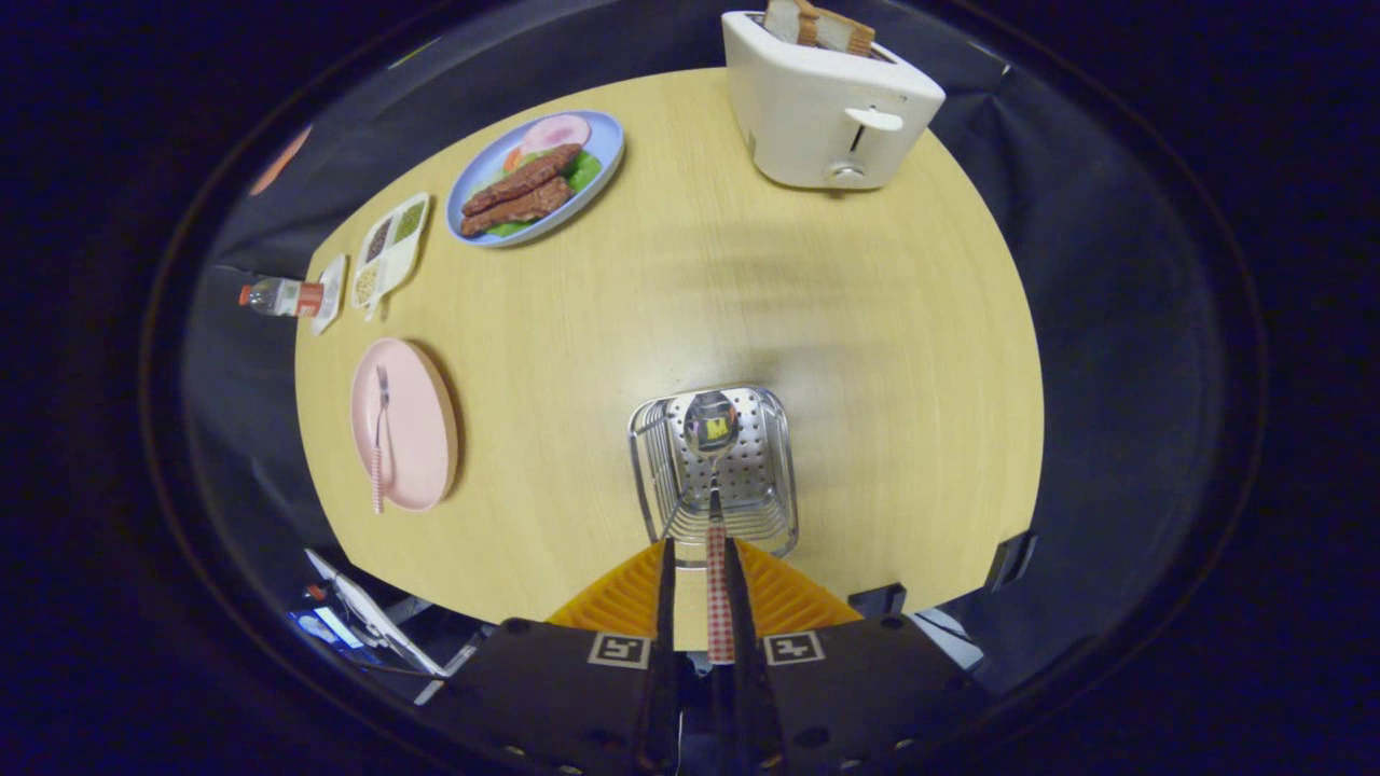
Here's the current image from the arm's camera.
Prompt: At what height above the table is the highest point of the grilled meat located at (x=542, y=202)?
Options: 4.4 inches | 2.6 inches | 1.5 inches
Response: 1.5 inches

